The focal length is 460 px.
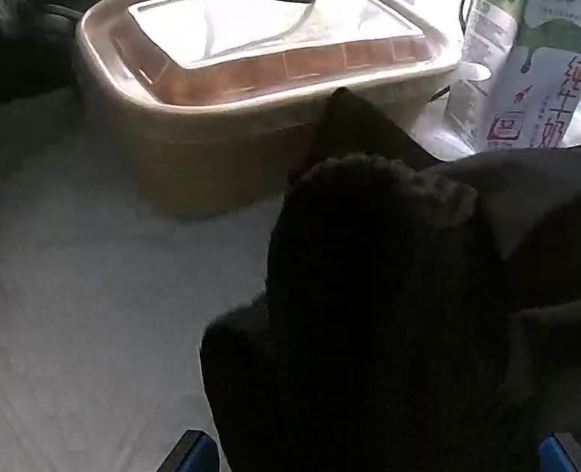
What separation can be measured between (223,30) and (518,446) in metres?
0.176

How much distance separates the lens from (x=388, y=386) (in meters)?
0.110

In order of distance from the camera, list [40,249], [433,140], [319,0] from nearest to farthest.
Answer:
[40,249] → [319,0] → [433,140]

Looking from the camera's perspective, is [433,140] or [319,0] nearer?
[319,0]

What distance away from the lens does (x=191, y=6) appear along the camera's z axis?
179 mm

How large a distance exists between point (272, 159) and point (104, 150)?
0.341 feet

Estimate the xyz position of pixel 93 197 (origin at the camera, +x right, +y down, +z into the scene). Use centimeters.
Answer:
(-9.0, -2.0, 19.6)

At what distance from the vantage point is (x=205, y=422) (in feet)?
0.422

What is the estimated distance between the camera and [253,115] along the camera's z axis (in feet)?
0.465

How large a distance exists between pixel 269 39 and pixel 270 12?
28mm

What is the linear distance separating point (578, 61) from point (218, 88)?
18.3 centimetres

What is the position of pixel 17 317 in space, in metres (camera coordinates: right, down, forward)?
(-0.106, 0.025, 0.152)

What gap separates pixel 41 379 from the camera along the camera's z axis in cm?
13.5

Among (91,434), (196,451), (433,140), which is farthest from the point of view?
(433,140)

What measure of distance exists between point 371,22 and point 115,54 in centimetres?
11.3

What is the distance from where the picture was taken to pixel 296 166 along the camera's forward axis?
18.1cm

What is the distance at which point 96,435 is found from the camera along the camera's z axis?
0.405 ft

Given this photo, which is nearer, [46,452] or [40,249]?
[46,452]

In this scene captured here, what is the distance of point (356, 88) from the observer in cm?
15.9

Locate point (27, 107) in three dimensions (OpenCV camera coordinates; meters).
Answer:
(-0.175, -0.090, 0.258)

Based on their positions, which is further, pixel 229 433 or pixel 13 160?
pixel 13 160

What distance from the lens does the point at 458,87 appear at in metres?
0.233

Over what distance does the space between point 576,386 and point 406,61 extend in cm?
14.4
